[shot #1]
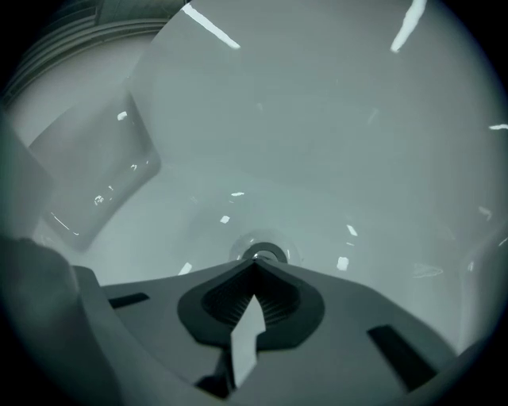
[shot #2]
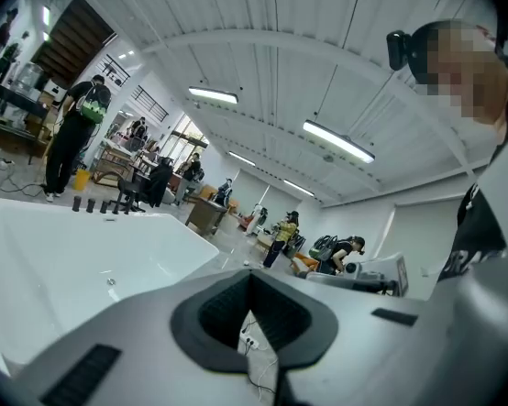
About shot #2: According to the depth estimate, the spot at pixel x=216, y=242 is 119.7 inches from the camera.
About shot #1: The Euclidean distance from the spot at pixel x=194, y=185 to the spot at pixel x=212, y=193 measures 2.4 inches.
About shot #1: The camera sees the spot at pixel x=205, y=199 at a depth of 12.6 inches.
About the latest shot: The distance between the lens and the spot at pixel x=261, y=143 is 151.9 inches.
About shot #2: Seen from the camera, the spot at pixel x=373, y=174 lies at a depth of 92.9 inches.
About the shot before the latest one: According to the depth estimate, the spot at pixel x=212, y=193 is 12.7 inches from the camera.
